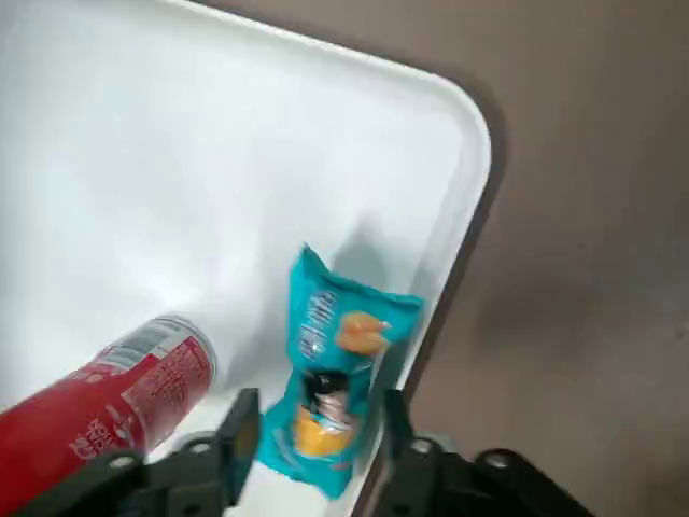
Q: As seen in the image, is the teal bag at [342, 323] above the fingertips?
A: Yes.
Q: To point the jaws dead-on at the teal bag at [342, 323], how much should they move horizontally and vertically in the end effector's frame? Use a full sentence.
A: Before approaching the teal bag, the arm must first move 0.7 cm to the right and 2.8 cm up.
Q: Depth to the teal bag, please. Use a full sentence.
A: From the lens, the teal bag is about 16.6 cm away.
